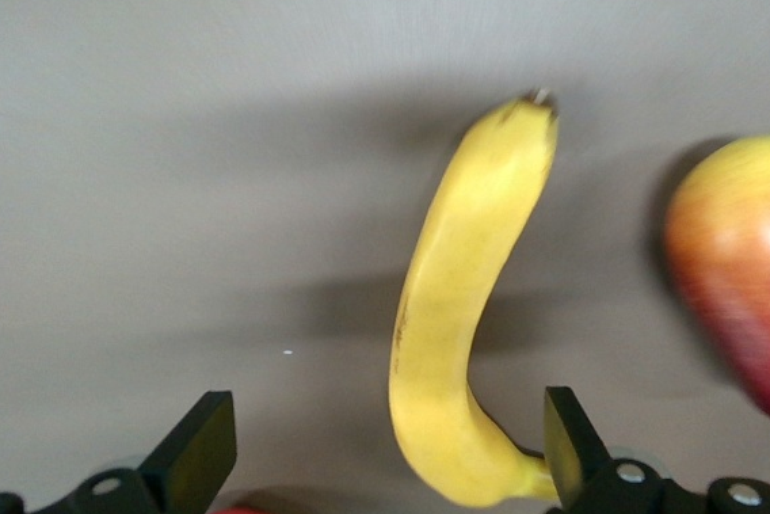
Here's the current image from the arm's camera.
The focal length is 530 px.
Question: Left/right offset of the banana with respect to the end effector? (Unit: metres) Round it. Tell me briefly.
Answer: Estimate: 0.02 metres right.

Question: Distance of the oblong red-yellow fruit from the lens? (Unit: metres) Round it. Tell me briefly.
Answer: 0.17 metres or so.

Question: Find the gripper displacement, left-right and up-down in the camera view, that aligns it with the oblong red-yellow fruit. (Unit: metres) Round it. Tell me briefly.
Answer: 0.12 metres right and 0.05 metres up, roughly.

